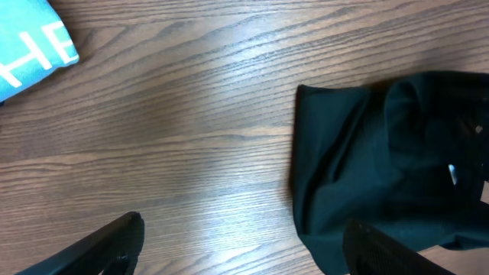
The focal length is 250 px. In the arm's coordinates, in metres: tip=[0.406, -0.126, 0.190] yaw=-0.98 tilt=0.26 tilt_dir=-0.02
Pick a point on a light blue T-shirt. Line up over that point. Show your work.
Light blue T-shirt: pixel (38, 50)
Spot straight below the gripper: (218, 126)
Offset right in the picture ≈ -0.139 m
Offset up in the picture ≈ 0.075 m
Picture right, in the arm's axes = (cos(yaw), sin(yaw)) = (cos(-0.98), sin(-0.98)) = (0.557, -0.830)
Picture up, in the arm's axes = (-sin(yaw), cos(yaw)) = (0.830, 0.557)
Move = offset right × picture right + offset up × picture up = -0.139 × (0.557, -0.830) + 0.075 × (0.830, 0.557) = (-0.015, 0.157) m
Goal = tip + move = (0.406, -0.126) + (-0.015, 0.157) = (0.391, 0.031) m
Length of the move = √((-0.015)² + 0.157²) = 0.158 m
Lined up already (within 0.02 m)? 0.158 ≥ 0.02, so no
